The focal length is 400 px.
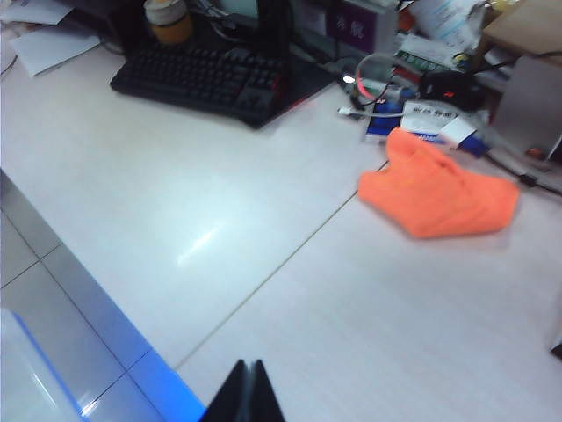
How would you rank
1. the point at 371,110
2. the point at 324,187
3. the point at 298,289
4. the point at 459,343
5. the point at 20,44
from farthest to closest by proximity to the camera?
the point at 20,44, the point at 371,110, the point at 324,187, the point at 298,289, the point at 459,343

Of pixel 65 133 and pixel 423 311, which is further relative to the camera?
pixel 65 133

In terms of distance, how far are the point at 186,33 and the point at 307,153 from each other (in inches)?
16.45

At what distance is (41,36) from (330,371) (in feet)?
3.504

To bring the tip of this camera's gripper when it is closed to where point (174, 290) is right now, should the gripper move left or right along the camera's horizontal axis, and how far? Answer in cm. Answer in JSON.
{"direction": "left", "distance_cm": 15.0}

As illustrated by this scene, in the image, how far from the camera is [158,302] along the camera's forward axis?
1.836ft

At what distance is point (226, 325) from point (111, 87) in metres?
0.618

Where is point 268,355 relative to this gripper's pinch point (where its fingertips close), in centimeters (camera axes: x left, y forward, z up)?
(1.3, 40.6, -14.5)

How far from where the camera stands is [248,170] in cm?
69.3

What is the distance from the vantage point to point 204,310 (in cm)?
54.6

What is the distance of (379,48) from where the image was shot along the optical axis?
0.710m

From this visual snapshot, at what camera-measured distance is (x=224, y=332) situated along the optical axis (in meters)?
0.524

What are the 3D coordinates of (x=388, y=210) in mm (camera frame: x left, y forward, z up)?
(-153, 597, -1)

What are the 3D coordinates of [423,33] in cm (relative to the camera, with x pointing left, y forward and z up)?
(-25.6, 74.7, 32.7)

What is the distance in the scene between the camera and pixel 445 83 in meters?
0.678

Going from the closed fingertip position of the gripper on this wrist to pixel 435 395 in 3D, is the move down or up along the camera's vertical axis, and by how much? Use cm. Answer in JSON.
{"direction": "down", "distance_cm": 17.4}

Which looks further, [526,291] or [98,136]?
[98,136]

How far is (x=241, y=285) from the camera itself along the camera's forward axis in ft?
1.848

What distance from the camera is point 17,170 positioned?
0.746 metres

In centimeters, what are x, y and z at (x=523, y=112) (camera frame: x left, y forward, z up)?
(-35.9, 60.6, 14.6)

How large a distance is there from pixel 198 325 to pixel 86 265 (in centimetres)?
21.2

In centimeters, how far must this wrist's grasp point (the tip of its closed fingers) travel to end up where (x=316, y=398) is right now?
41.6

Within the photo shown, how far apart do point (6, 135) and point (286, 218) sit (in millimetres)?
616

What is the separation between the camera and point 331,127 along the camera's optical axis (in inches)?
28.99

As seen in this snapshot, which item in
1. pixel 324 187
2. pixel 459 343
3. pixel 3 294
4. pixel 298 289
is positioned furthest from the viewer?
pixel 3 294

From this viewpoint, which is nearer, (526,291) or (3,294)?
(526,291)

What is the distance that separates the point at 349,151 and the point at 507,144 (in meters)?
0.245
